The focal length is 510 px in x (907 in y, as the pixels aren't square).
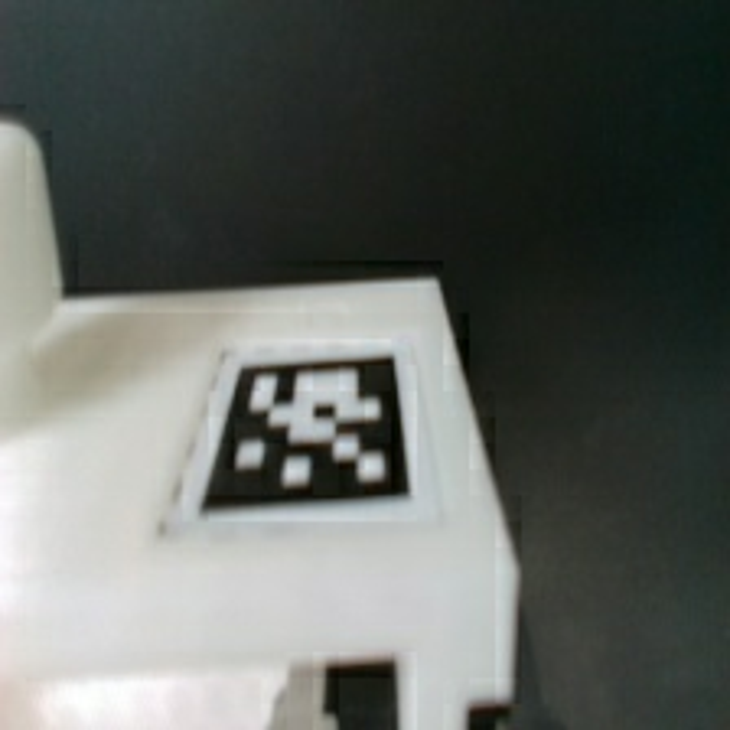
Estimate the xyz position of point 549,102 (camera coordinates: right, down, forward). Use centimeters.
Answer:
(3.1, -2.6, 9.1)

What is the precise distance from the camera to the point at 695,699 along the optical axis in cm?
10.6

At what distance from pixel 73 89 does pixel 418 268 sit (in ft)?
0.226

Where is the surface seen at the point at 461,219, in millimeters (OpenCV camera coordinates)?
(17, -15, 96)

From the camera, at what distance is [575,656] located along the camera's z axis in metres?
0.107

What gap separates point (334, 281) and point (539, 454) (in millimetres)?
44

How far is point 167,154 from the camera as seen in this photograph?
9.9 centimetres

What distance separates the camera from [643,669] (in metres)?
0.106

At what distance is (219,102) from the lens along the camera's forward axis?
0.097m

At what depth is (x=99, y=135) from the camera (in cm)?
10.0

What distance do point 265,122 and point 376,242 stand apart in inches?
0.96

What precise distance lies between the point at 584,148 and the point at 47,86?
0.101m

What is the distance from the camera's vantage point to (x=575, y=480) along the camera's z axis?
0.101 metres

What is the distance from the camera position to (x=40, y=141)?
0.331 ft

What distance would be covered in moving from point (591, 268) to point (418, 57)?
0.126 feet

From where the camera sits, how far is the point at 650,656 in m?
0.105

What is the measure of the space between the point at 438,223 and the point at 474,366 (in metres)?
0.017

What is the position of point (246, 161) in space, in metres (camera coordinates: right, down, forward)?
(-0.024, -0.022, 0.098)
